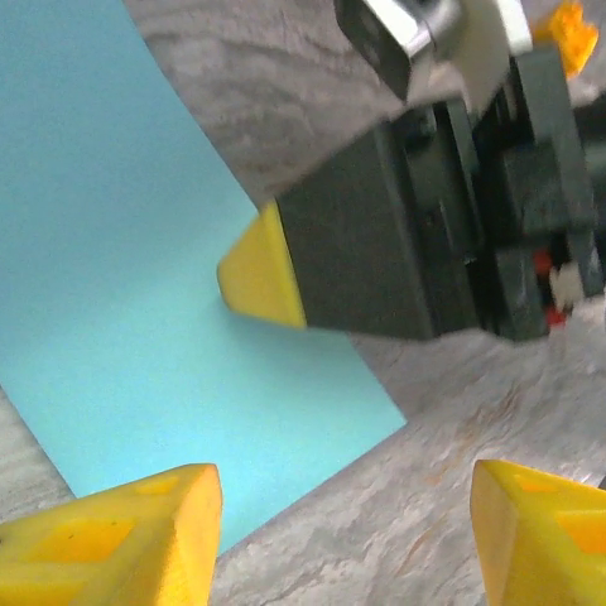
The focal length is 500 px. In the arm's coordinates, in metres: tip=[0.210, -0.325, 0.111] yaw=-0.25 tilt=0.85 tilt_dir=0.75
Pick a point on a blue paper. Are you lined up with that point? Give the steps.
Blue paper: at (85, 208)
Going straight down, the gripper lands at: (201, 459)
Offset right in the picture ≈ -0.046 m
Offset up in the picture ≈ 0.083 m
Picture right, in the arm's axes = (cos(yaw), sin(yaw)) = (cos(-0.25), sin(-0.25)) = (0.969, -0.247)
Picture up, in the arm's axes = (-sin(yaw), cos(yaw)) = (0.247, 0.969)
Move = offset right × picture right + offset up × picture up = -0.046 × (0.969, -0.247) + 0.083 × (0.247, 0.969) = (-0.024, 0.092) m
New position = tip + move = (0.210, -0.325) + (-0.024, 0.092) = (0.186, -0.233) m
Distance to move = √((-0.024)² + 0.092²) = 0.095 m
Lined up (within 0.02 m)? 0.095 ≥ 0.02, so no
